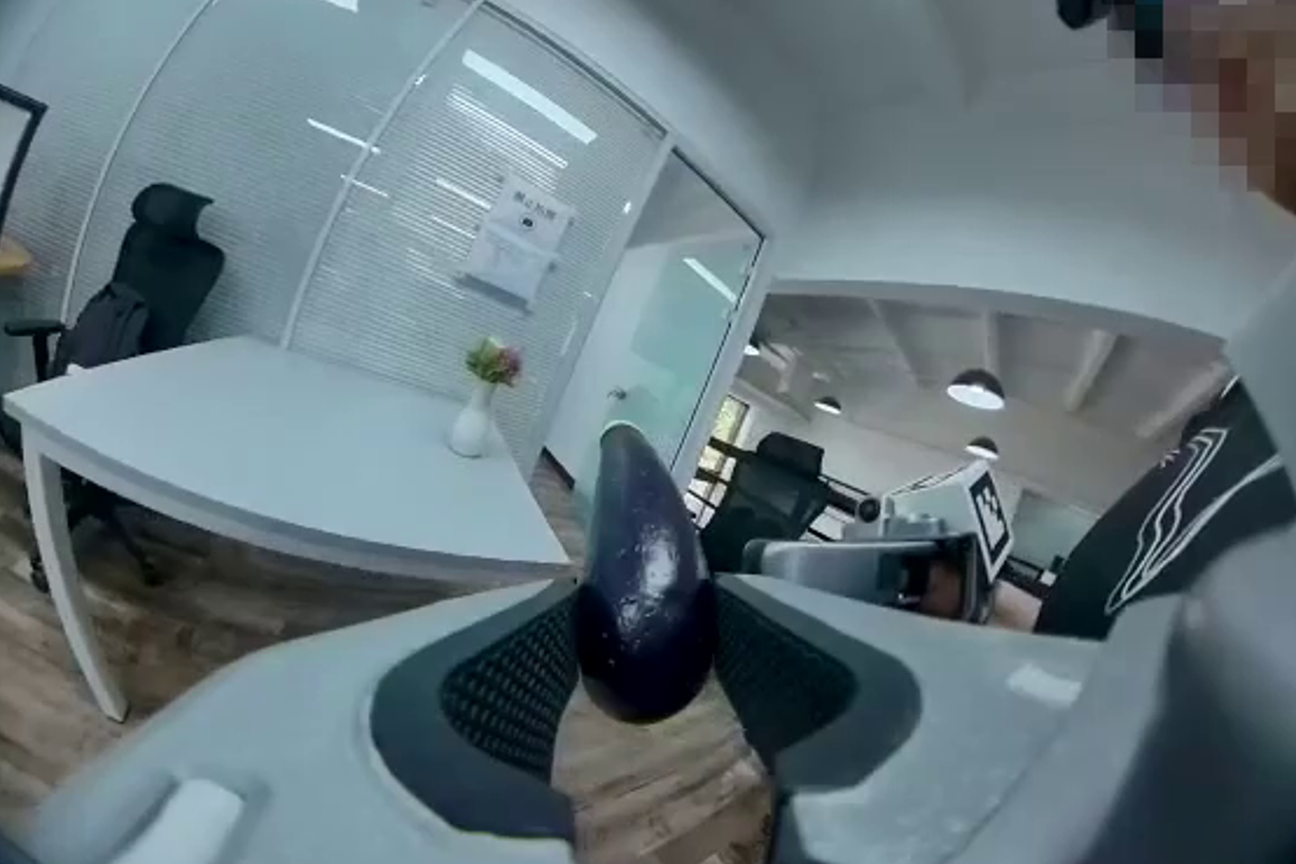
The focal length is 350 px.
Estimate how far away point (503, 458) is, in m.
0.945
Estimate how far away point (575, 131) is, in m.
1.337
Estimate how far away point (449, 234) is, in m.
1.187
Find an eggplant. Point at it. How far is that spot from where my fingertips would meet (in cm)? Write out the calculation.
Where the fingertips would meet: pixel (678, 569), depth ≈ 11.0 cm
Eggplant: pixel (640, 573), depth ≈ 9.8 cm
Ahead = object depth − fingertip depth = 9.8 − 11.0 = -1.2 cm
Right of the fingertips ≈ -1.2 cm
Down from the fingertips ≈ -0.4 cm
Straight-line distance = √(ahead² + right² + down²) = √((-1.2)² + (-1.2)² + (-0.4)²) = 1.7 cm
